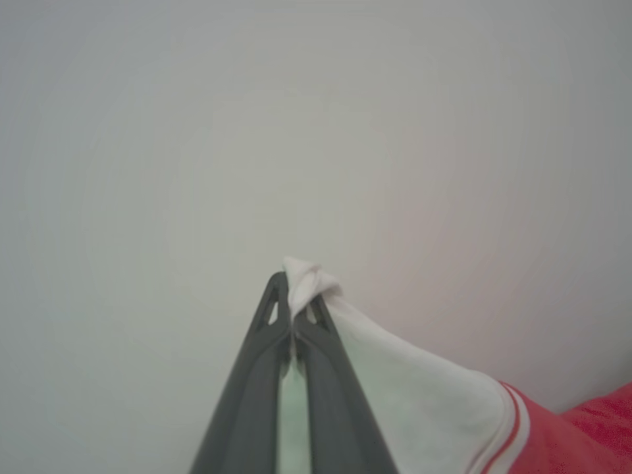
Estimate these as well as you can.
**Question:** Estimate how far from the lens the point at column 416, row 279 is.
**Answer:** 11 inches

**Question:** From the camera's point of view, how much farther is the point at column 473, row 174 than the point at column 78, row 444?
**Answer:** 4 inches

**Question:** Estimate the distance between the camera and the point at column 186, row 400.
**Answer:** 8 inches

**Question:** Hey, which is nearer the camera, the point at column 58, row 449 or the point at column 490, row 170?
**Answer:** The point at column 58, row 449

